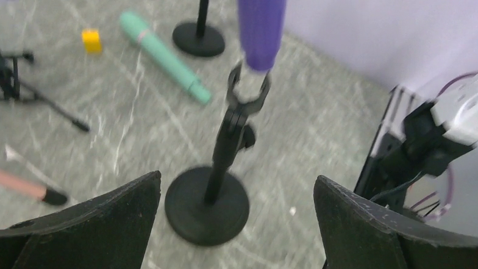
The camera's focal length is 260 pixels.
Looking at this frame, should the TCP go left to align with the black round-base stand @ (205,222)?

Yes

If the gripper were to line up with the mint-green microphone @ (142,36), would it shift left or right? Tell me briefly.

Measured against the claw, the mint-green microphone @ (142,36) lies left.

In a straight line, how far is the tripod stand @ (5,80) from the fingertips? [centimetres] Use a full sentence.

Right now, the tripod stand @ (5,80) is 36.4 centimetres from the gripper tips.

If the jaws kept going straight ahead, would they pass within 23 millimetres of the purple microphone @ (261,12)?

No

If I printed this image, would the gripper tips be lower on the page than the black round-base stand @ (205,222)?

No.

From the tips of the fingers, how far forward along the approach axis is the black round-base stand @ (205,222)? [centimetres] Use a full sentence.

The axial distance from the jaws to the black round-base stand @ (205,222) is 5.7 centimetres.

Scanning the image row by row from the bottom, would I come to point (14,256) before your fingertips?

Yes.

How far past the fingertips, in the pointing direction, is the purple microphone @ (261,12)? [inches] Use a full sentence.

Only counting the approach direction, the purple microphone @ (261,12) is forward of the fingertip plane by 3.4 inches.

